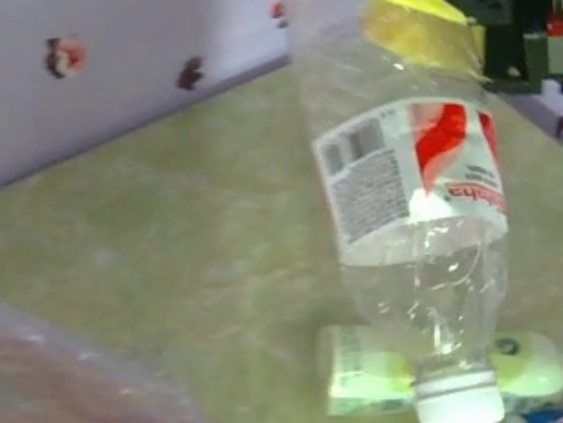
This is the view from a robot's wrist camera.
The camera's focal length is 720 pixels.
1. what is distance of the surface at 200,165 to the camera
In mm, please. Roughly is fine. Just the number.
697
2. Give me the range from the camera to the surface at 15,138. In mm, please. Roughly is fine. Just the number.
657
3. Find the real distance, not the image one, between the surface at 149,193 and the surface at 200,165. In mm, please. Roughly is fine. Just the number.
59
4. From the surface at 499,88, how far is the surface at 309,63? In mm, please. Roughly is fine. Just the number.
89
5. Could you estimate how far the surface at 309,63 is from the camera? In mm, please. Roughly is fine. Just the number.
306
